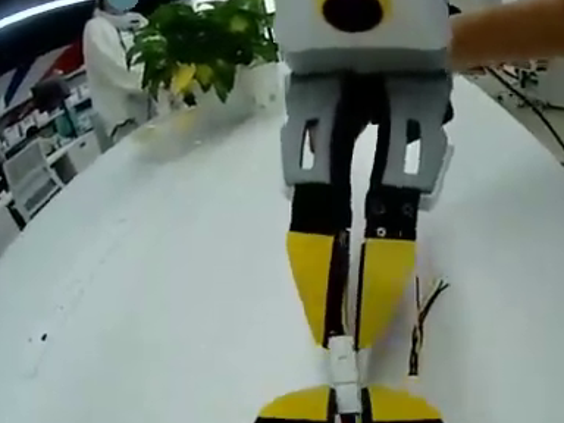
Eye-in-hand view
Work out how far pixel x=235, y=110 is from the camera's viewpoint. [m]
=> Its depth is about 0.655 m.
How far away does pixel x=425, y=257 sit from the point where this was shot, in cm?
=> It's about 21.3 cm away.
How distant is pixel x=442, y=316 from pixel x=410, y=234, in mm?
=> It's about 86 mm.
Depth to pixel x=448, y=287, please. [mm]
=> About 185 mm.
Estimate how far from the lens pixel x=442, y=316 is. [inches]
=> Maybe 6.6 in.
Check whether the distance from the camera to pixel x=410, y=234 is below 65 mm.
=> nope
